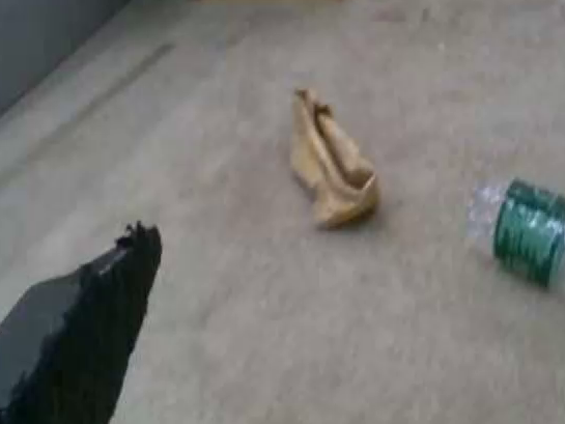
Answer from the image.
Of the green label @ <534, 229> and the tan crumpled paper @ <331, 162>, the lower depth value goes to the green label.
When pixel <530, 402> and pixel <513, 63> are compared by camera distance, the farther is pixel <513, 63>.
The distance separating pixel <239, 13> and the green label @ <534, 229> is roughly 83.3 centimeters.
